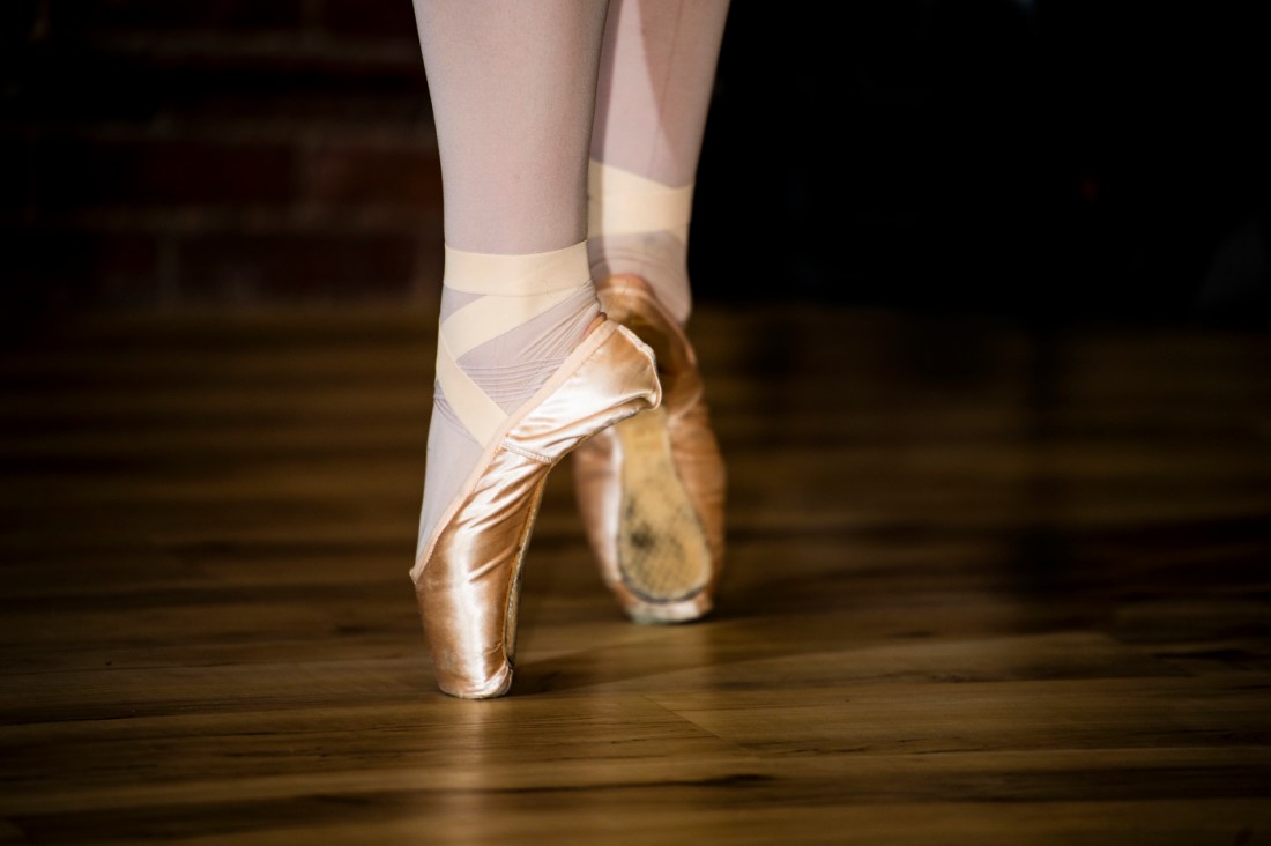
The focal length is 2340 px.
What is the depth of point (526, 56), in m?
1.131
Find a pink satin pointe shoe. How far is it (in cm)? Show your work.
Location: (510, 509)
Edge pixels: (433, 672), (617, 324)
Apparent span = √((617 − 433)² + (672 − 324)²) = 394 px
Physical span ≈ 19.8 cm
Distance = focal length × physical span / apparent span = 2340 × 19.8 / 394 = 117.6 cm
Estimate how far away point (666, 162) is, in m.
1.340
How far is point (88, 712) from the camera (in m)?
1.142
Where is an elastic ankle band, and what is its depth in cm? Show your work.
Location: (634, 203)
Edge pixels: (587, 194), (691, 215)
Apparent span = √((691 − 587)² + (215 − 194)²) = 106 px
Physical span ≈ 6.1 cm
Distance = focal length × physical span / apparent span = 2340 × 6.1 / 106 = 134.7 cm
